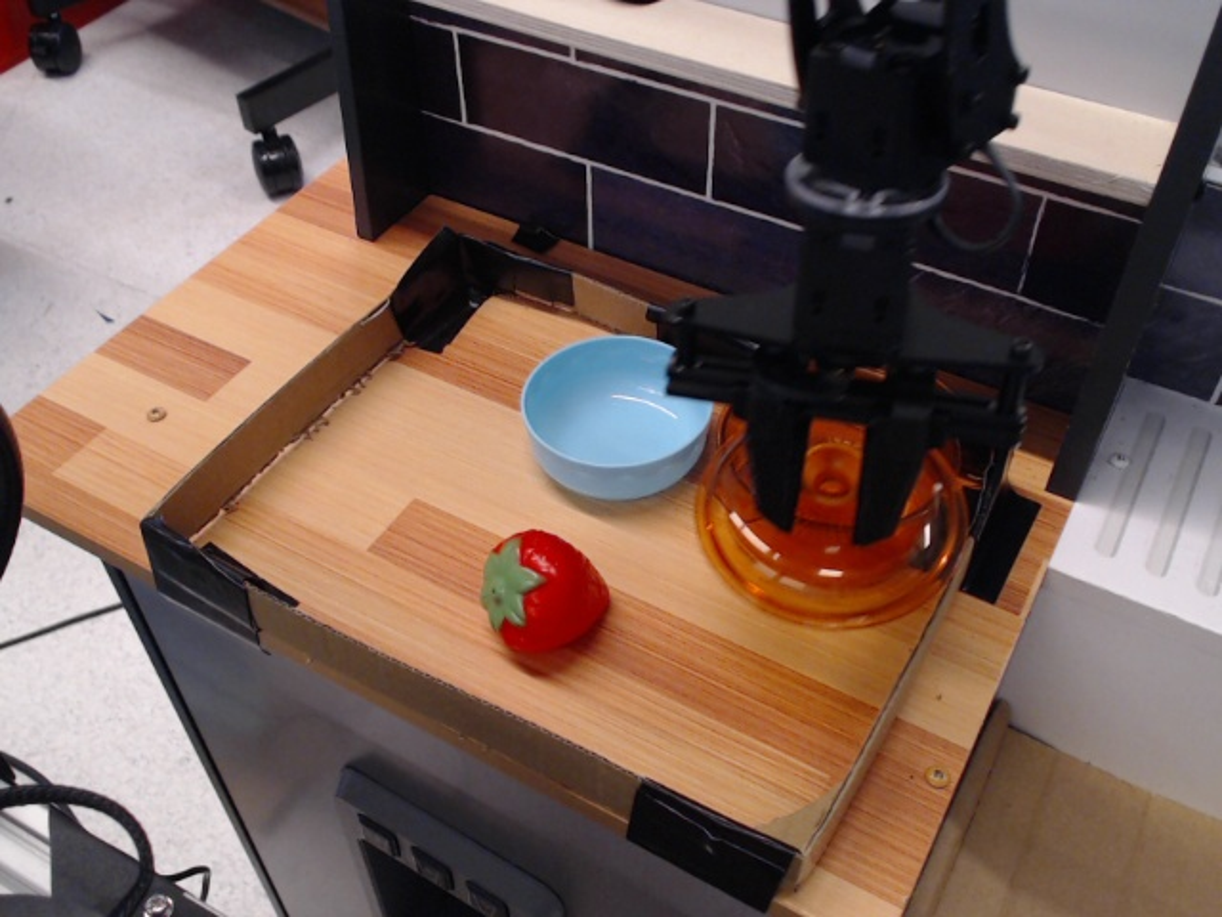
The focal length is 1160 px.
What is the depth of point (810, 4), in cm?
28.0
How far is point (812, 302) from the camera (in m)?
0.308
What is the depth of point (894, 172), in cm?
27.9
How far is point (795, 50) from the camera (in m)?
0.287
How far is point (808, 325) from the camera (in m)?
0.313
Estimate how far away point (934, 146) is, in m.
0.280
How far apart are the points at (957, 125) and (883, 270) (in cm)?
4.1
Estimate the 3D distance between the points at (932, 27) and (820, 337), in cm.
8.1
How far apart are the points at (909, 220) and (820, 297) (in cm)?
3.3
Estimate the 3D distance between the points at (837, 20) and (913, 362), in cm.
9.0
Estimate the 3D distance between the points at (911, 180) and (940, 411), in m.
0.070
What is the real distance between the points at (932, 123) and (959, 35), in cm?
2.6
